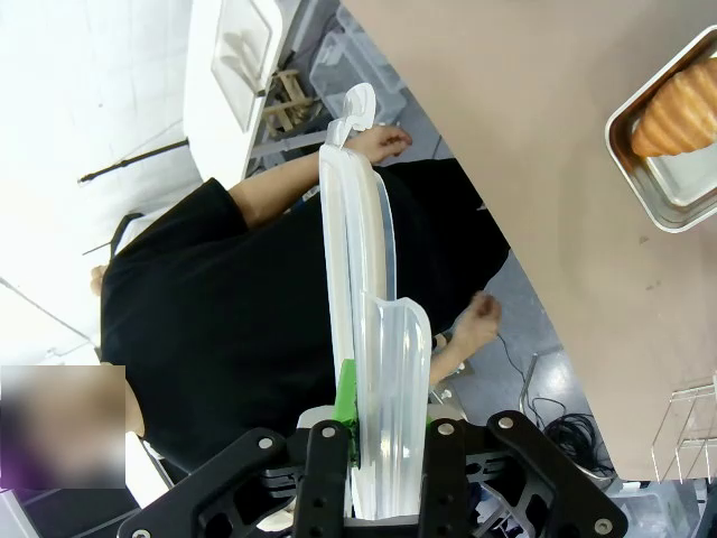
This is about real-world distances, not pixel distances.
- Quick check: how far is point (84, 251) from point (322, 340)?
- Approximately 3283 millimeters
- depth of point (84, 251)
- Approximately 2946 millimeters
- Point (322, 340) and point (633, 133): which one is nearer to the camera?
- Point (633, 133)
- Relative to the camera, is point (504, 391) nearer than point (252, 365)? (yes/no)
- No
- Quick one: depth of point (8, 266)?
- Approximately 2414 millimeters
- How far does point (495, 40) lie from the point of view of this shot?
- Approximately 421 millimeters
